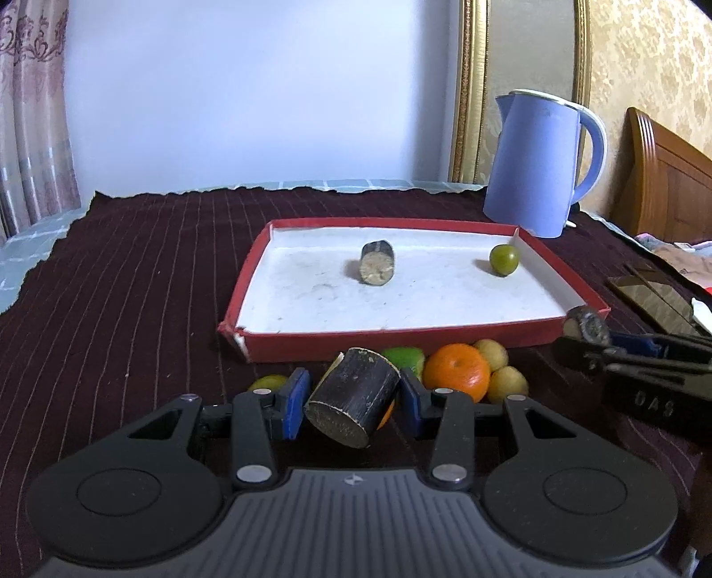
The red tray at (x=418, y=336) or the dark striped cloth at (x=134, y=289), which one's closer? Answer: The red tray
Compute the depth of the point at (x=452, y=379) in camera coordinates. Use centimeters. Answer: 18.8 cm
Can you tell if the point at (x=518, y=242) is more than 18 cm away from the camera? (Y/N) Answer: Y
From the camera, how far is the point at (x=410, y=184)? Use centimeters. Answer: 66.6 cm
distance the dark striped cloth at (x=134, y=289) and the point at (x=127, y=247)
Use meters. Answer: 0.130 m
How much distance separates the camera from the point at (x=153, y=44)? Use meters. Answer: 0.611 m
